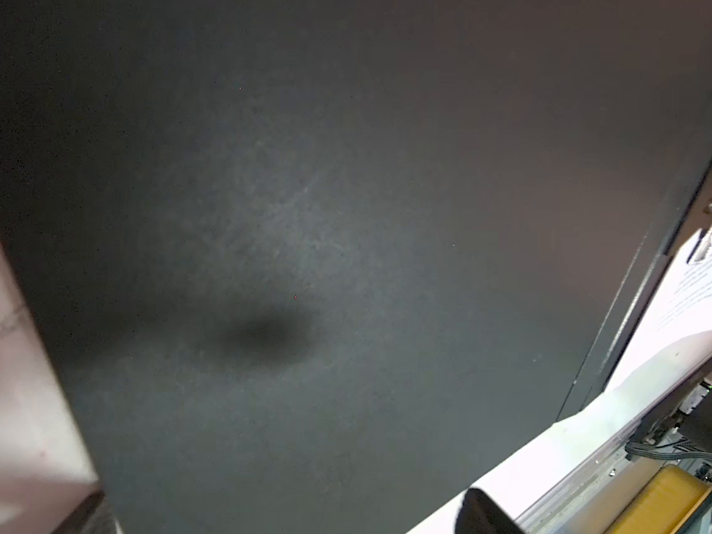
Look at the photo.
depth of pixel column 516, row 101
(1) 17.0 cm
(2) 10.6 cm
(2)
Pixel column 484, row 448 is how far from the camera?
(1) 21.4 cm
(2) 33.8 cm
(1)
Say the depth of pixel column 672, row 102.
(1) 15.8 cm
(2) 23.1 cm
(1)
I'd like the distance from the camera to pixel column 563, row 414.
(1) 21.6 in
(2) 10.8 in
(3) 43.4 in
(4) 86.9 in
(2)
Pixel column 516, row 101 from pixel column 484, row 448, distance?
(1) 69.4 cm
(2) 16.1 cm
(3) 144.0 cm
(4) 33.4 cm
(2)
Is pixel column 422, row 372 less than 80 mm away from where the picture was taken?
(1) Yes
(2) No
(2)
